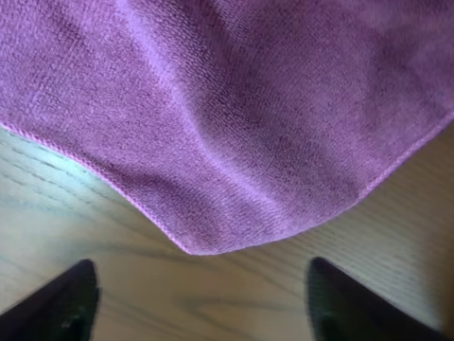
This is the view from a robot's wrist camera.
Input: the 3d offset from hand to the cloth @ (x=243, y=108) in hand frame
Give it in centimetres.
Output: 2.1 centimeters to the right; 3.8 centimeters up; 6.9 centimeters forward.
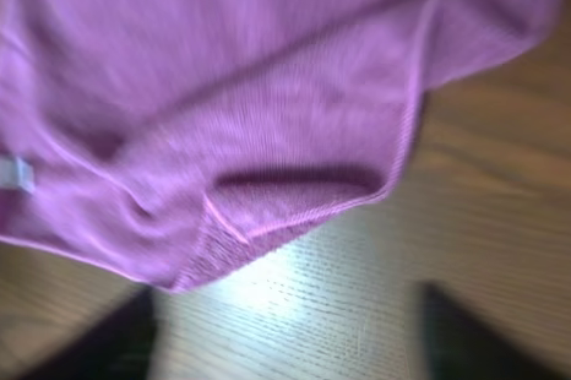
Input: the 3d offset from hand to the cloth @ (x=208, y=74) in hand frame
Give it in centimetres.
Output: 4.3 centimeters to the left; 2.4 centimeters up; 15.6 centimeters forward.
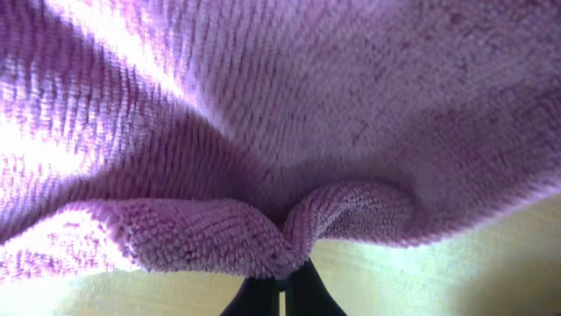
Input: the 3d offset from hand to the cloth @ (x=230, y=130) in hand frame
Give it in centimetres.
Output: 1.4 centimeters to the left; 4.2 centimeters up; 1.1 centimeters forward.
